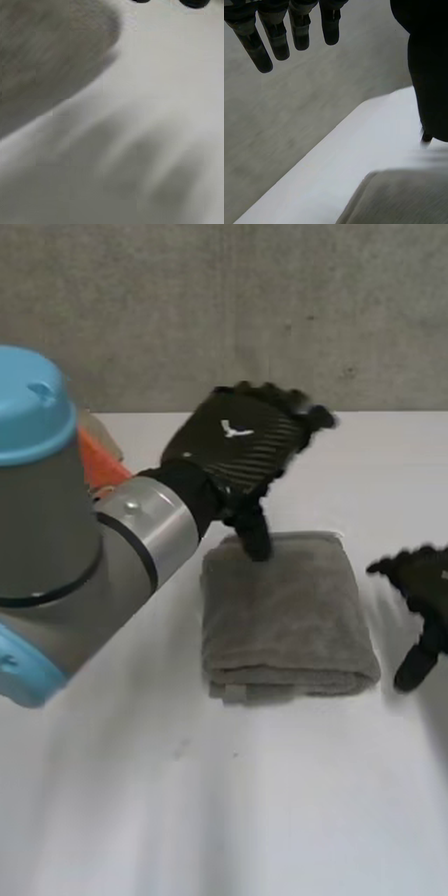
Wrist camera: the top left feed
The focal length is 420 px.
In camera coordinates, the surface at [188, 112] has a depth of 11.6 inches.
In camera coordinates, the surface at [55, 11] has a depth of 15.0 inches.
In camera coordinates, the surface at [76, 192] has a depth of 7.4 inches.
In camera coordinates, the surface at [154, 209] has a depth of 7.8 inches.
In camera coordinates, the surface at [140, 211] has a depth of 7.6 inches.
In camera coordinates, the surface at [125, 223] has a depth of 7.2 inches.
